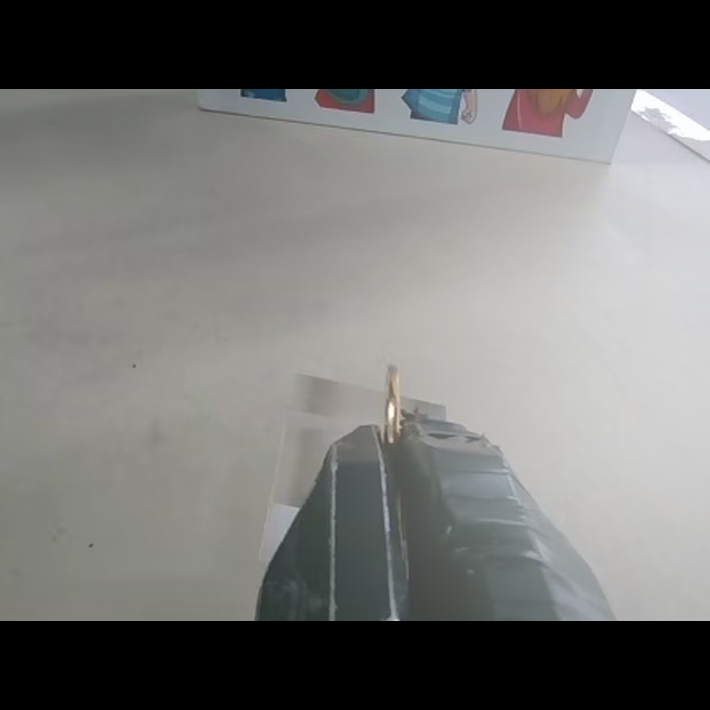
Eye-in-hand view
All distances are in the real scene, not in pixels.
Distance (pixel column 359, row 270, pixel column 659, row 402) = 8.9 centimeters
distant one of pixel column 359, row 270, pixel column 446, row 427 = pixel column 359, row 270
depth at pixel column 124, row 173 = 23.1 centimeters
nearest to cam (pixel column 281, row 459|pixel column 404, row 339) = pixel column 281, row 459
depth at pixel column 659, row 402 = 15.5 centimeters
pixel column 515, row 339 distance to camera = 17.0 centimeters
